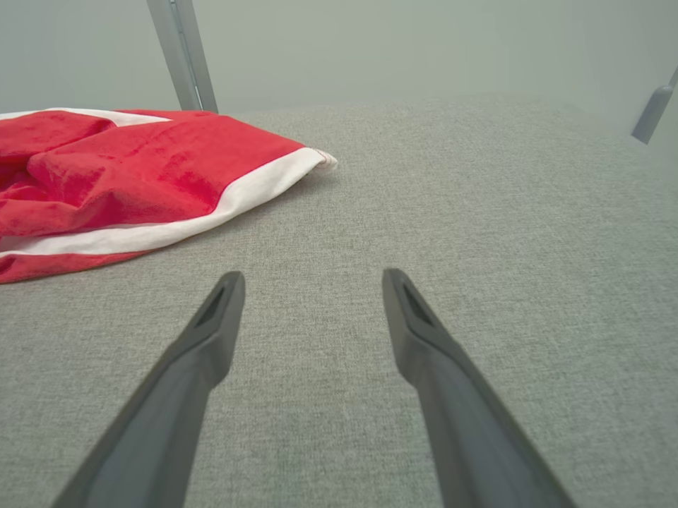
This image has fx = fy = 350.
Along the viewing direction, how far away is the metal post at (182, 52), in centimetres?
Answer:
62.0
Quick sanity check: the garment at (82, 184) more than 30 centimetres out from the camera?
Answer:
No
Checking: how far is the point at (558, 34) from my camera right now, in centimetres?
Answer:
68.6
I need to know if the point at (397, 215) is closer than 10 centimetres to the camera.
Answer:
No
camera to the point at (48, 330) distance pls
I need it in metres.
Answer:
0.165
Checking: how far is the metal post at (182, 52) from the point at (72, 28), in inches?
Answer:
7.7
